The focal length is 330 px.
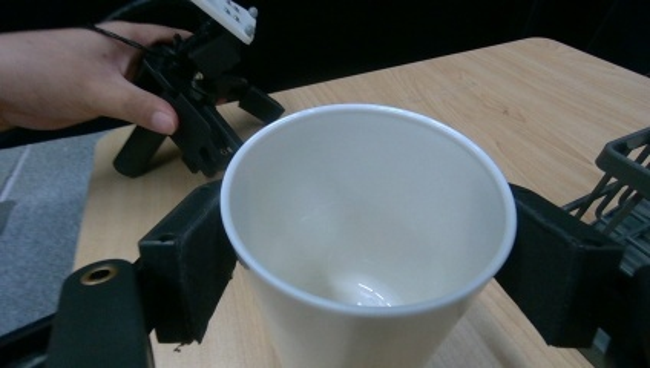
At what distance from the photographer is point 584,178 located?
10.69 inches

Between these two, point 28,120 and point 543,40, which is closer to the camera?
point 28,120

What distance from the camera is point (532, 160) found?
0.290 m

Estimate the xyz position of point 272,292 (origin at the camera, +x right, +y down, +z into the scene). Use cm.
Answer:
(-1.0, 2.0, 6.3)

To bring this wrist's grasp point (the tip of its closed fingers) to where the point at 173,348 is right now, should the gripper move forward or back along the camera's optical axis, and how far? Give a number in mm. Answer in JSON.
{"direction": "forward", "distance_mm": 71}

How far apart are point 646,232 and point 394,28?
1.065 meters

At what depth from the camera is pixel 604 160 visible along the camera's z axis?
137 millimetres

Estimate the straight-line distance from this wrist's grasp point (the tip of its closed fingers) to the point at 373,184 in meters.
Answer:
0.016

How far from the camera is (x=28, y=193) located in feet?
4.017

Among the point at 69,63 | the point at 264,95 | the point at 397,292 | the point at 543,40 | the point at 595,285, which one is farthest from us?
the point at 543,40

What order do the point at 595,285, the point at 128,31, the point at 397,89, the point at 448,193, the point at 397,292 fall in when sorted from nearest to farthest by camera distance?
the point at 595,285 < the point at 448,193 < the point at 397,292 < the point at 128,31 < the point at 397,89

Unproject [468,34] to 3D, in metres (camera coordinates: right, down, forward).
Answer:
(0.535, -0.555, 1.233)

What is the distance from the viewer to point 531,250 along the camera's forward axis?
7.6cm

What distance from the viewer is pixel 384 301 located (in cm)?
15.1

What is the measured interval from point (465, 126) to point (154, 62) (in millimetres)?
277

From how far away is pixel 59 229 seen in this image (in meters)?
1.095

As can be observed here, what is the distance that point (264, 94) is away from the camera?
32.0 cm

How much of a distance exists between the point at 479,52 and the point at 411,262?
0.427 metres

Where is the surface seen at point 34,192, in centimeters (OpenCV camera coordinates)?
(-107.7, 3.3, 122.8)

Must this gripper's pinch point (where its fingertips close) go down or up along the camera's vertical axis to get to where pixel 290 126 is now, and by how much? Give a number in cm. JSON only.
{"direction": "up", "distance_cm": 2.3}

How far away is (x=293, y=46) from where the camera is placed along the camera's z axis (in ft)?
3.458

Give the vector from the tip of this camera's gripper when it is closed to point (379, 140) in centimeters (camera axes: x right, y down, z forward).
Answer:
(0.9, -2.1, -0.2)

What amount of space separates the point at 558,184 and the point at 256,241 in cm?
27.0

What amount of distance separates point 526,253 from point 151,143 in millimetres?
275

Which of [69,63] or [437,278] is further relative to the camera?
[69,63]

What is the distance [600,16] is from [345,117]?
57.43 inches

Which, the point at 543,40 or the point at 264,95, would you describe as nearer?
the point at 264,95
